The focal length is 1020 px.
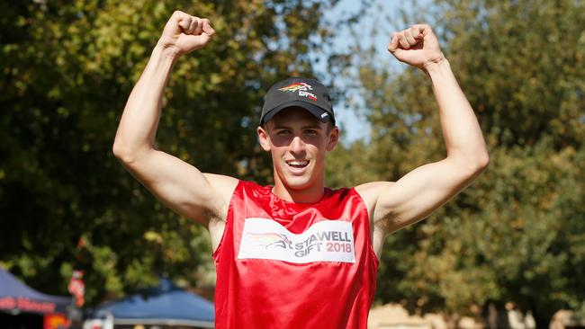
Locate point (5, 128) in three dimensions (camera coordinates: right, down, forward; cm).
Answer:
(-474, -60, 1686)

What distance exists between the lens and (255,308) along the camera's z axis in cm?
404

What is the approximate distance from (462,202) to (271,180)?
9.15 metres

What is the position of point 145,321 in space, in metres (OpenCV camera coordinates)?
(-3.37, 3.59, 23.34)

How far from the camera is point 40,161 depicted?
1830cm

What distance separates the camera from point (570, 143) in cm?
2702

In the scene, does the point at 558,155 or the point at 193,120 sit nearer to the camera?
the point at 193,120

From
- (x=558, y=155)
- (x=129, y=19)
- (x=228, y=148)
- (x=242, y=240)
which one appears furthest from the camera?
(x=558, y=155)

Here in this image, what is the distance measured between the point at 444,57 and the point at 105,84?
44.7ft

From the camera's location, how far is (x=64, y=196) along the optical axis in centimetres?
1725

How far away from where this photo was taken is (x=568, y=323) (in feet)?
131

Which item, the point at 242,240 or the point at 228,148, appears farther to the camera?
the point at 228,148

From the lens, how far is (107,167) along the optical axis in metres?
18.7

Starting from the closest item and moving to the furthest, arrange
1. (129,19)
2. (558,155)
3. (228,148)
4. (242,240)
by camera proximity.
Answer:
(242,240), (129,19), (228,148), (558,155)

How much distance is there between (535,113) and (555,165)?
6.57ft

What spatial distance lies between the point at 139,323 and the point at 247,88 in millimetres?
6967

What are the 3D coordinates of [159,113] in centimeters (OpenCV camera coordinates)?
(-55, -21, 421)

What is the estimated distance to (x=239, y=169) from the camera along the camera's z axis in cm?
2014

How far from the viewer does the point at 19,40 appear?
16812 millimetres

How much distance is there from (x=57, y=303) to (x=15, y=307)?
6.04ft

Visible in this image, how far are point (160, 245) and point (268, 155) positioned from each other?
305 centimetres

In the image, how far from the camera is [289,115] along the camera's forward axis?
167 inches

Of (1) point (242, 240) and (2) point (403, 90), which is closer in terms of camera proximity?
(1) point (242, 240)
